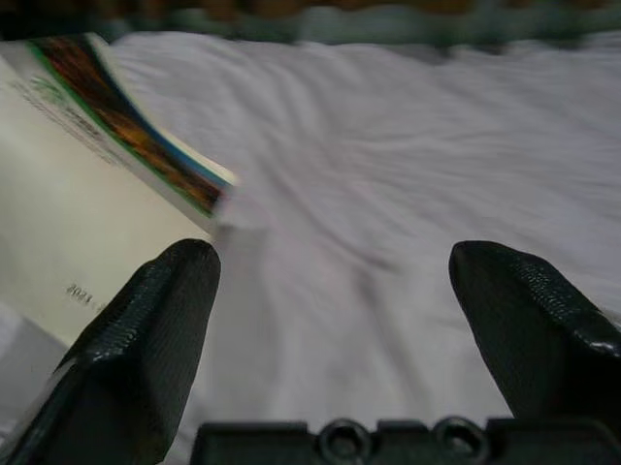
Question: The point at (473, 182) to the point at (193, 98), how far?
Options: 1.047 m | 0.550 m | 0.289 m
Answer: 0.550 m

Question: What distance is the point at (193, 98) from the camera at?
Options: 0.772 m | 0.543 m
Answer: 0.772 m

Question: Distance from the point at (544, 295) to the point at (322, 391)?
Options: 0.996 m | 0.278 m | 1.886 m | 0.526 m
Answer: 0.278 m

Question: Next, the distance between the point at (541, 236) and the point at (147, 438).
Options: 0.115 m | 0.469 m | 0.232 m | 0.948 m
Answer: 0.469 m

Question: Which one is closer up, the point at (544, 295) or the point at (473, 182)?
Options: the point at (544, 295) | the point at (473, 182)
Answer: the point at (544, 295)

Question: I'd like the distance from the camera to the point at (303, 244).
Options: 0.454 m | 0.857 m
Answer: 0.454 m

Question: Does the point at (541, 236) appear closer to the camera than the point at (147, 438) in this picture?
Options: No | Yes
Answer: No

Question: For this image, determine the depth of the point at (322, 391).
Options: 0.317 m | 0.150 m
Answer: 0.317 m

